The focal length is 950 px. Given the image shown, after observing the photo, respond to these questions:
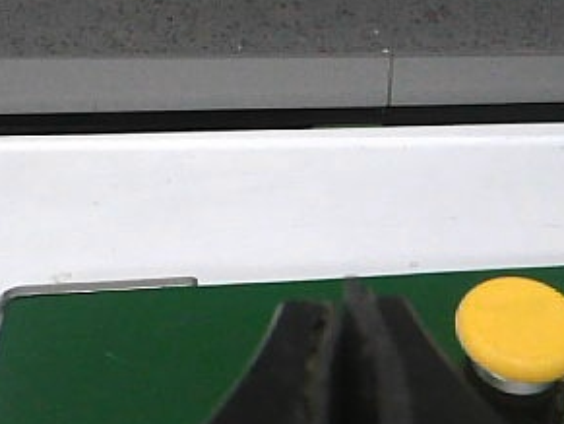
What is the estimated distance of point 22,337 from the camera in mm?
378

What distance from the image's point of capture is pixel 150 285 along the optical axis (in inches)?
15.60

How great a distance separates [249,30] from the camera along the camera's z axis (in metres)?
0.529

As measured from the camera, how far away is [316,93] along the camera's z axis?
57.3cm

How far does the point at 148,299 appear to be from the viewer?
0.390 m

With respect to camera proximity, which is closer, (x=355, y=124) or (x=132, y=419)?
(x=132, y=419)

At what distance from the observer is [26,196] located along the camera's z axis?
1.764 feet

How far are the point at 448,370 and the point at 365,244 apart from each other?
1.348ft

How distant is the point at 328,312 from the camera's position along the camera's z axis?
0.114 meters

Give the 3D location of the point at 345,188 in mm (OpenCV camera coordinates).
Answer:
(37, -13, 541)

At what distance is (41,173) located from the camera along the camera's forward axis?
1.812ft

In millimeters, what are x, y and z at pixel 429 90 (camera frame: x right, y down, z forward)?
(90, -75, 574)

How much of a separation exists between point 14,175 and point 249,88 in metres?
0.143

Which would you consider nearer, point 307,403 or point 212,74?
point 307,403

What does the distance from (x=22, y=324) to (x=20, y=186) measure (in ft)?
0.584

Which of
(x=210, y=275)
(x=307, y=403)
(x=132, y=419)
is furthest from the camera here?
(x=210, y=275)

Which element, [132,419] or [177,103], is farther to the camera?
[177,103]

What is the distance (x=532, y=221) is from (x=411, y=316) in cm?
42.6

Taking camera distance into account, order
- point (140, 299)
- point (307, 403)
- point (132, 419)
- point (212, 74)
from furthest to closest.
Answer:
point (212, 74)
point (140, 299)
point (132, 419)
point (307, 403)

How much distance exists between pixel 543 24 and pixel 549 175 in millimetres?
88

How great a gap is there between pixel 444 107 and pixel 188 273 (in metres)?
0.200

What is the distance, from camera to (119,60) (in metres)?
0.547

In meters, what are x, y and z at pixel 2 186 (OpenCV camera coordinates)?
(-0.156, -0.015, 0.544)
